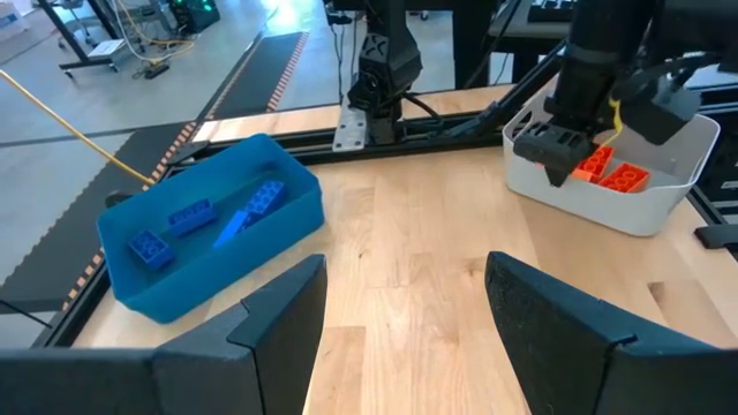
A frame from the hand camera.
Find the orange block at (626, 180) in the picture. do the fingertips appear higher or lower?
Lower.
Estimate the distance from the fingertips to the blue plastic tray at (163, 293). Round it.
37 cm.
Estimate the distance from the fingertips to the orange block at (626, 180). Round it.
44 cm.
